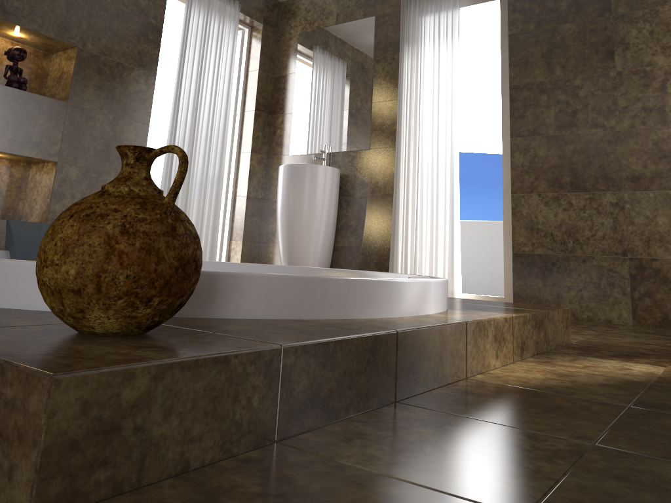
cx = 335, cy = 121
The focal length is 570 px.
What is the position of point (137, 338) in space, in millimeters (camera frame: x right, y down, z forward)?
(-269, 297, 771)

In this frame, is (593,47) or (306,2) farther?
(306,2)

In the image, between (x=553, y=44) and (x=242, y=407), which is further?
(x=553, y=44)

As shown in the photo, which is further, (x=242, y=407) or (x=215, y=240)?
(x=215, y=240)

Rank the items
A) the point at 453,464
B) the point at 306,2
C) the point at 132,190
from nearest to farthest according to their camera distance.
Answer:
the point at 453,464 → the point at 132,190 → the point at 306,2

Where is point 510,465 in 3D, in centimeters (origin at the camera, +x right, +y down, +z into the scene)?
(22, 44, 73)

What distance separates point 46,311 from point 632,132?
3133 mm

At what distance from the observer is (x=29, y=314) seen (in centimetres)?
97

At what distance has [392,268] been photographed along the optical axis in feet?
12.6

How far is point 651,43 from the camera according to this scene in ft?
10.8

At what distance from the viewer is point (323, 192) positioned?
399cm

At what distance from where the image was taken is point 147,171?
865 mm

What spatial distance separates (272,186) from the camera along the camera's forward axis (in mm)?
4678

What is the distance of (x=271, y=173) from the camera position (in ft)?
15.5

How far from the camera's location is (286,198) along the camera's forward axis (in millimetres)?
3996

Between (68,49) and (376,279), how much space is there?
295 centimetres

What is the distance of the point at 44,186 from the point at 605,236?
323cm

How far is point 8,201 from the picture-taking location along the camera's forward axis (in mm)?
3327

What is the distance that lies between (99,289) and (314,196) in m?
3.25

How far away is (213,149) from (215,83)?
50 centimetres

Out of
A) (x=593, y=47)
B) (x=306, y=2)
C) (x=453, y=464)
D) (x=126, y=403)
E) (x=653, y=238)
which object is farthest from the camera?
(x=306, y=2)

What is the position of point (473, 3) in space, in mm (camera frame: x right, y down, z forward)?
(1003, -856, 4118)

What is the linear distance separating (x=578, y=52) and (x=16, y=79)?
3.32 metres
